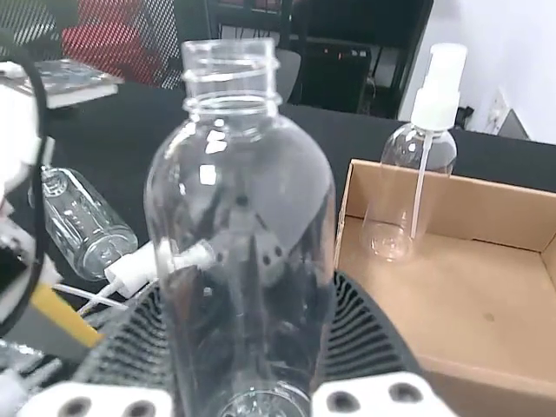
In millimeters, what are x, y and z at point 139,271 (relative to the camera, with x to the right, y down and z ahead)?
(-84, 43, 249)

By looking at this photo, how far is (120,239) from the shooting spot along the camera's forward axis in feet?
0.882

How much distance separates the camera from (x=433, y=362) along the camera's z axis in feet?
0.600

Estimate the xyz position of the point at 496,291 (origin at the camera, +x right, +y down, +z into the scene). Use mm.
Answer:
(168, 66, 297)

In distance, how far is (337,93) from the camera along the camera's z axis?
1721 millimetres

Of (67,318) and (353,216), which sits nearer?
(67,318)

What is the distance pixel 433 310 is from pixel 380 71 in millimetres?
1719

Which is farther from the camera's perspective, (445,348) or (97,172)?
(97,172)

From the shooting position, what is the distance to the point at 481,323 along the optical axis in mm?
275

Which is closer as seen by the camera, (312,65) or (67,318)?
(67,318)

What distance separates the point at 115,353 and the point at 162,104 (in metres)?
0.412

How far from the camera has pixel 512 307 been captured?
0.289 metres

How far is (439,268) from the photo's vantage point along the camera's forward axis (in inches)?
12.09

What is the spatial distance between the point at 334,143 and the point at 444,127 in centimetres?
20.7

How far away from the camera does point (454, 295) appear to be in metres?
0.289

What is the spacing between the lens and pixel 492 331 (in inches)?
10.69

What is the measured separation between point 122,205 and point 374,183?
0.706ft

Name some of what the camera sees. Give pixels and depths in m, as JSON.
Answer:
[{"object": "open bottle", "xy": [244, 226], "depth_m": 0.116}]
